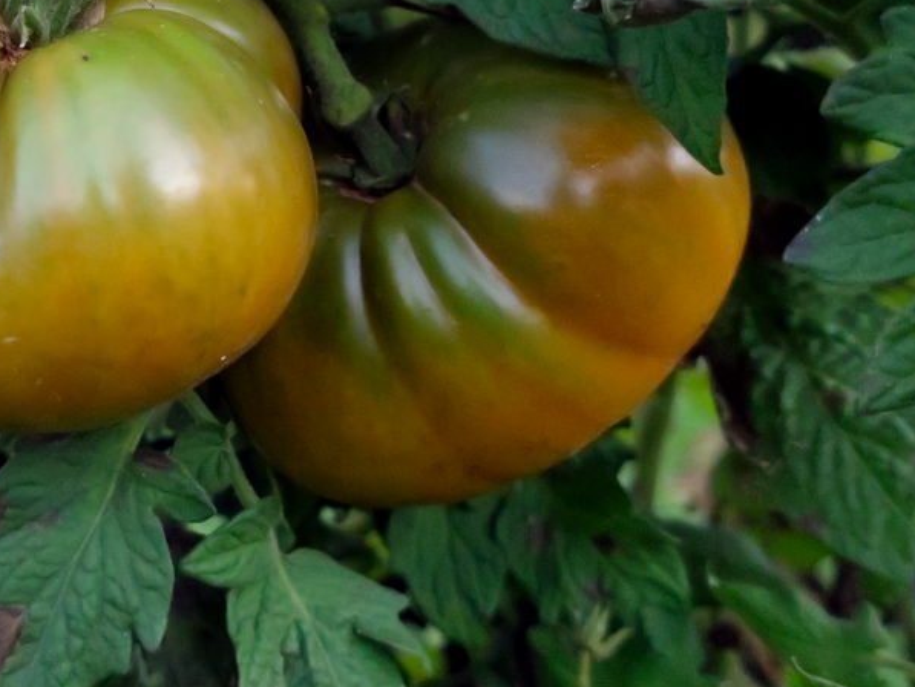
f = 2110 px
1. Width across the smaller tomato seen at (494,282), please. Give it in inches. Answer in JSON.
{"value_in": 3.5}
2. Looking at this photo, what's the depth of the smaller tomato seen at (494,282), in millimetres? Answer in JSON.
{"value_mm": 338}
